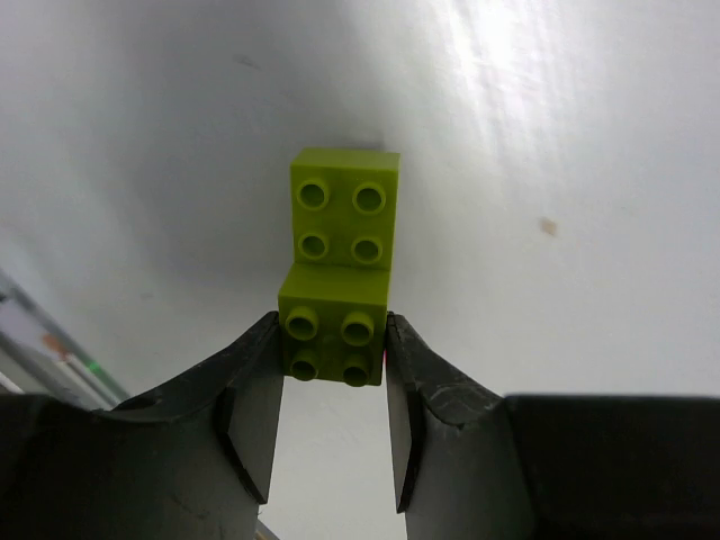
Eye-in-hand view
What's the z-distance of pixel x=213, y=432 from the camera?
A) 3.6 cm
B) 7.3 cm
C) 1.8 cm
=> B)
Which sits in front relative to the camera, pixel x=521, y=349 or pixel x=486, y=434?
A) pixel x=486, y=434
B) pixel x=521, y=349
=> A)
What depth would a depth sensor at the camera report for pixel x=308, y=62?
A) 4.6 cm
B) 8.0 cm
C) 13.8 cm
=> C)
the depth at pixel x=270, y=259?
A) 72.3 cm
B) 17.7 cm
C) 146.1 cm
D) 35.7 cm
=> B)
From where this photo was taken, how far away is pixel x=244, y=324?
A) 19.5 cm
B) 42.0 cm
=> A)
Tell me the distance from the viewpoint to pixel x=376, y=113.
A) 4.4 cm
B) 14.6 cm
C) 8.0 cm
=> B)
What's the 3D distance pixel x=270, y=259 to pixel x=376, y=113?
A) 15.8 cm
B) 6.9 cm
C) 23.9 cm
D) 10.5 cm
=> B)
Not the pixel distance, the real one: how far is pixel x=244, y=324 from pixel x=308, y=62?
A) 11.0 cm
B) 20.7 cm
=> A)
